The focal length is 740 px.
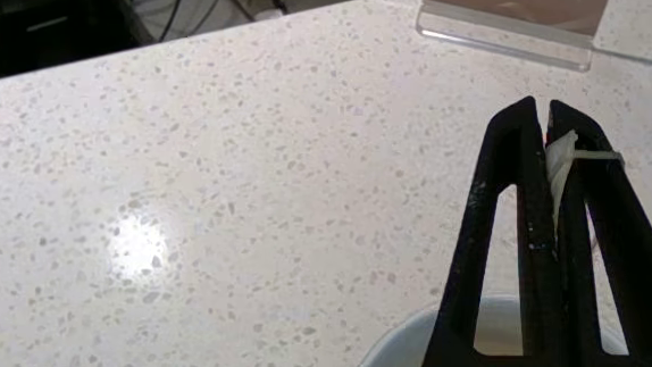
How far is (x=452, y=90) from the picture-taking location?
0.376 meters

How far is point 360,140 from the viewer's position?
0.360 meters

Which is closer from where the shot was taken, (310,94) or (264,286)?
(264,286)

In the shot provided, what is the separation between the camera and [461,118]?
1.199ft

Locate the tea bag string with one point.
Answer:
[560, 158]

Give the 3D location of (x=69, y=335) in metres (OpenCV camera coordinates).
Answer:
(-0.095, 0.058, 0.308)

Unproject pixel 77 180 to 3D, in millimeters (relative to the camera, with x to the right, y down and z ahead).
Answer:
(-104, -2, 348)

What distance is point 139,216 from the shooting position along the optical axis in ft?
1.106

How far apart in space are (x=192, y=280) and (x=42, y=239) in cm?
6.4

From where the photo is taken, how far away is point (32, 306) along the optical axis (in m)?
0.316

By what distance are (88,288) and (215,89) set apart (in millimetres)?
113

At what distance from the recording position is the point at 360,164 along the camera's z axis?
1.153 ft

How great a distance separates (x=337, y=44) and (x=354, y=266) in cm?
13.3

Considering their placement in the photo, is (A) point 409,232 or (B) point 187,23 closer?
(A) point 409,232

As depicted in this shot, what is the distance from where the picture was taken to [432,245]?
1.071 feet

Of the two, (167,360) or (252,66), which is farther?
(252,66)

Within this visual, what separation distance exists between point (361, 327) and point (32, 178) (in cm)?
15.8

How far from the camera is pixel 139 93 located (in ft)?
1.239
